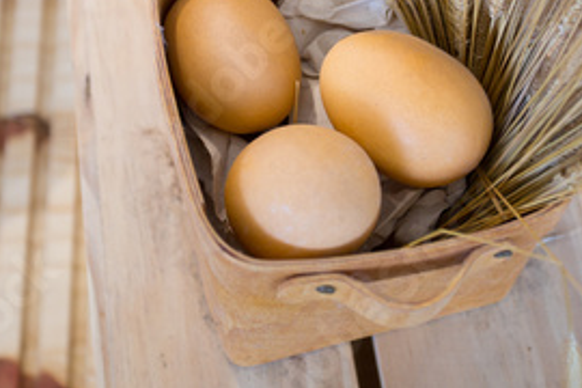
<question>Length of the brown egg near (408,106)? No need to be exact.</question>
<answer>Approx. 6 cm.</answer>
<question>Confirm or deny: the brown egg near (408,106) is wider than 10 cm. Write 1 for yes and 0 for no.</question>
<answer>0</answer>
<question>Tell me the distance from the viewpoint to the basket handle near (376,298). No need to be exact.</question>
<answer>Approx. 33 cm.</answer>
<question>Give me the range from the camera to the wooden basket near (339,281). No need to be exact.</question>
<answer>Approx. 33 cm.</answer>
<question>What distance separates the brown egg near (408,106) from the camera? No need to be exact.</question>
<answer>Approx. 37 cm.</answer>
